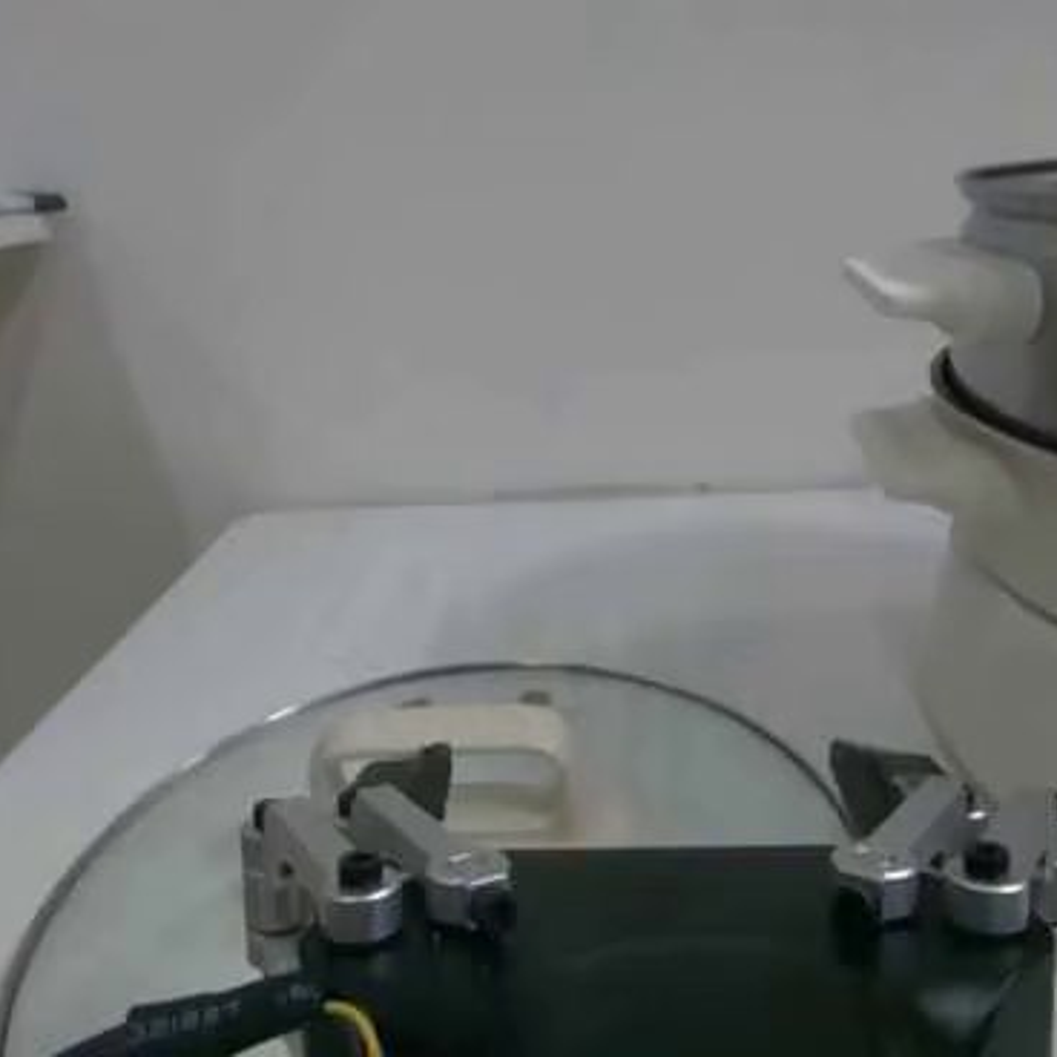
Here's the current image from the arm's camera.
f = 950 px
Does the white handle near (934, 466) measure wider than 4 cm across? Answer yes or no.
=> no
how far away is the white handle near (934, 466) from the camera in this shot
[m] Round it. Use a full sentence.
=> The camera sees the white handle near (934, 466) at a depth of 0.31 m.
